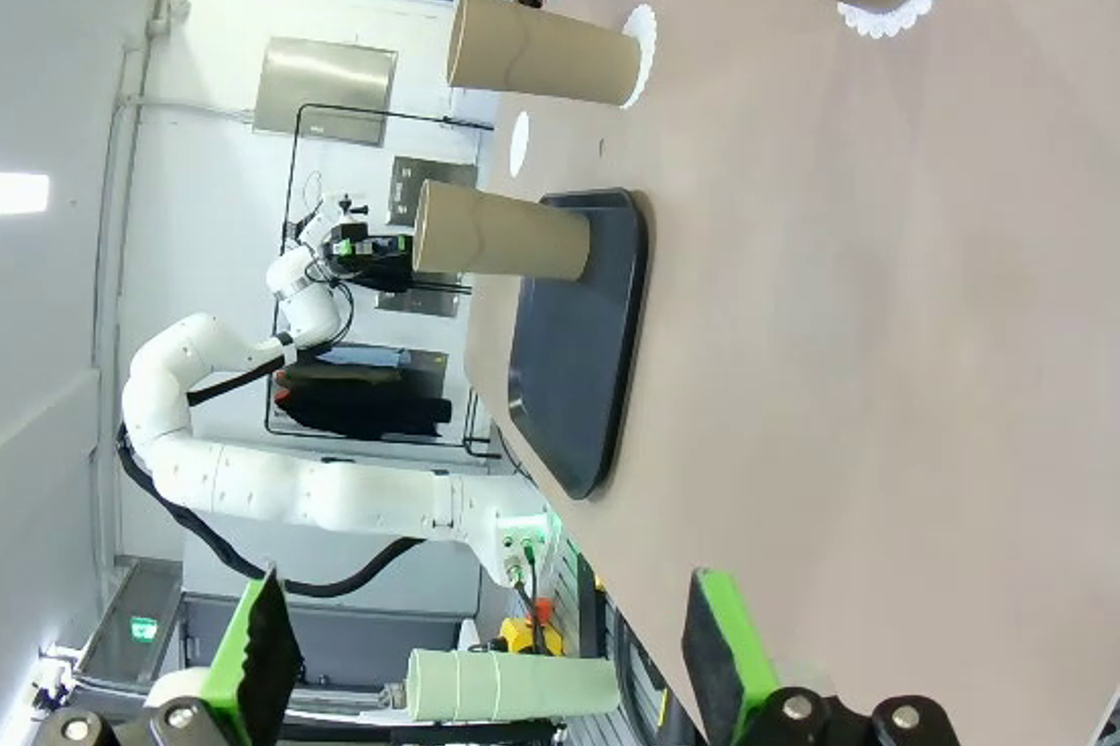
narrower than 200 mm, the cup at (476,232)? Yes or no?

Yes

The length of the cup at (476,232) is what? [millimetres] Roughly is fine.

~159 mm

